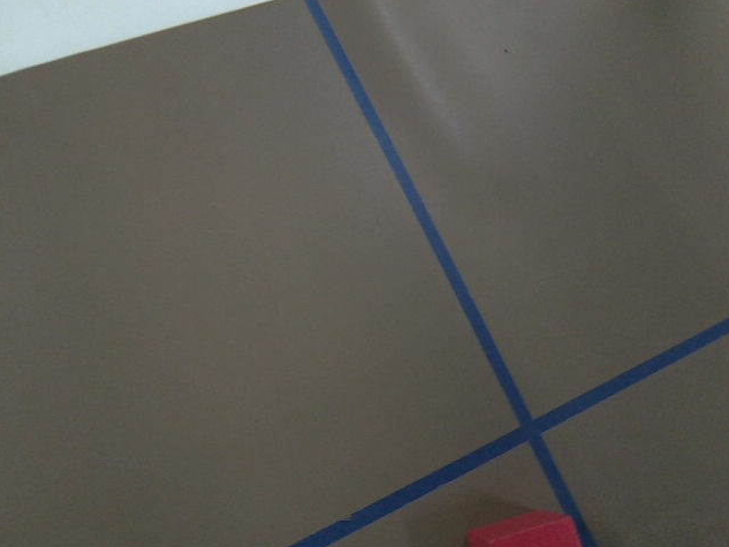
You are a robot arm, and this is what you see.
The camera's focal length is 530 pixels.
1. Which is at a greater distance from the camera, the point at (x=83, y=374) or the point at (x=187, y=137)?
point at (x=187, y=137)
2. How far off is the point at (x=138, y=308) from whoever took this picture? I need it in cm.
36.3
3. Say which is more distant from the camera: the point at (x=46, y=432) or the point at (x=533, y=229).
point at (x=533, y=229)
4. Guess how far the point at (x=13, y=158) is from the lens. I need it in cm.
38.8
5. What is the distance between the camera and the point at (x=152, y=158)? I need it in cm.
39.9
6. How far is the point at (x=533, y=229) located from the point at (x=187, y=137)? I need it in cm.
27.4
